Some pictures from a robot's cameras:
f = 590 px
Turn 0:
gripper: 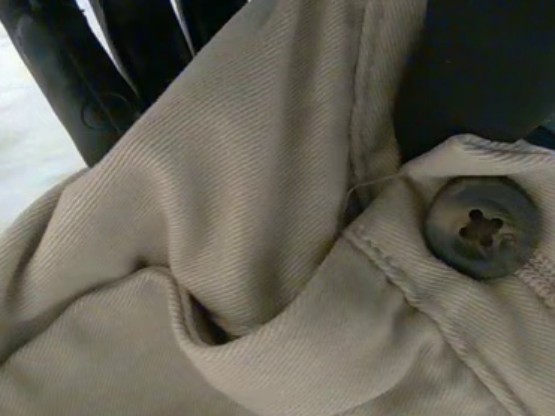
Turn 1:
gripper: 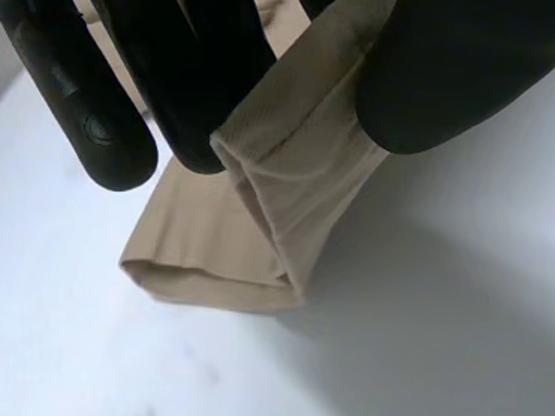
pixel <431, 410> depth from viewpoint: 0.199m
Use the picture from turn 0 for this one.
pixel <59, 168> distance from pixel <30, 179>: 0.027m
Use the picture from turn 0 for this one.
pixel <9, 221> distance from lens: 0.532m
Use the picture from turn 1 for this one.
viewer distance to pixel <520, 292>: 0.199m
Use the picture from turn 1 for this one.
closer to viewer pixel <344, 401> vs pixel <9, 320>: pixel <344, 401>
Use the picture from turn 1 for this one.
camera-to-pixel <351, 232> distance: 0.253m
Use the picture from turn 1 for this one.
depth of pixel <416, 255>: 0.229m
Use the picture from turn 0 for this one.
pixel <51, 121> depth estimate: 0.567m
